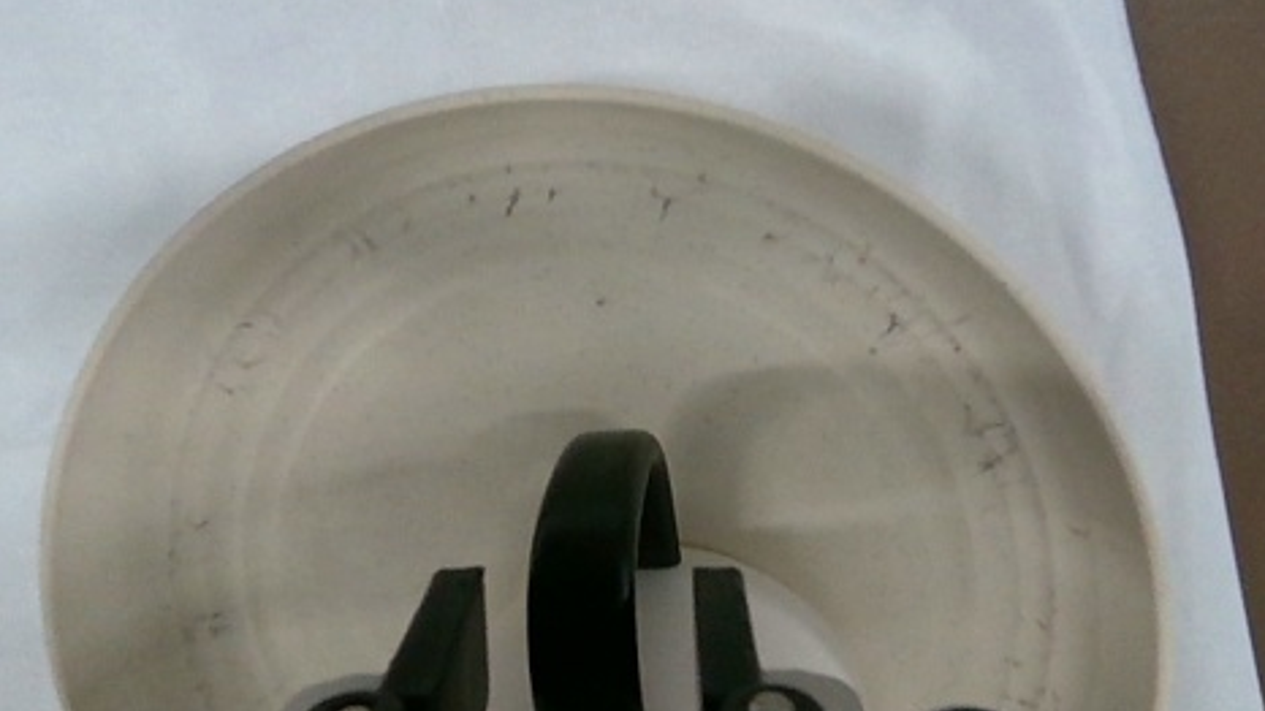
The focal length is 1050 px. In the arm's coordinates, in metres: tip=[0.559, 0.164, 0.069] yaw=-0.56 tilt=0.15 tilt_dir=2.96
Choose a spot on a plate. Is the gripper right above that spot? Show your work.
Plate: at (332, 400)
Where the gripper would land: (586, 625)
Offset right in the picture: about -0.068 m
Offset up in the picture: about 0.014 m
Picture right, in the arm's axes = (cos(yaw), sin(yaw)) = (cos(-0.56), sin(-0.56)) = (0.847, -0.531)
Picture up, in the arm's axes = (-sin(yaw), cos(yaw)) = (0.531, 0.847)
Move = offset right * picture right + offset up * picture up = -0.068 * (0.847, -0.531) + 0.014 * (0.531, 0.847) = (-0.050, 0.048) m
New position = tip + move = (0.559, 0.164) + (-0.050, 0.048) = (0.509, 0.212) m
Length of the move = sqrt((-0.050)^2 + 0.048^2) = 0.069 m
Lined up (within 0.02 m)? 0.069 >= 0.02, so no
